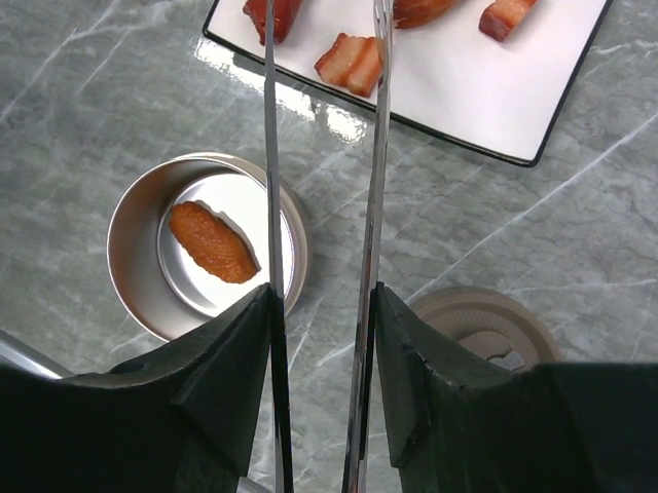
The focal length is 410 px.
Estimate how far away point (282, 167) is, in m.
0.269
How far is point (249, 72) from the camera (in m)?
0.265
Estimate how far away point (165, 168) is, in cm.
22.5
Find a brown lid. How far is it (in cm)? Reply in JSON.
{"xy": [480, 318], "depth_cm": 25.3}
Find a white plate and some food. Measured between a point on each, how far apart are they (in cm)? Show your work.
White plate: at (489, 97), depth ≈ 23.7 cm
Food: at (213, 245), depth ≈ 25.6 cm
Difference across the image ≈ 19.0 cm
Depth difference = 25.6 - 23.7 = 1.9 cm
Straight-line distance = √(difference across the image² + depth difference²) = √(19.0² + 1.9²) = 19.1 cm
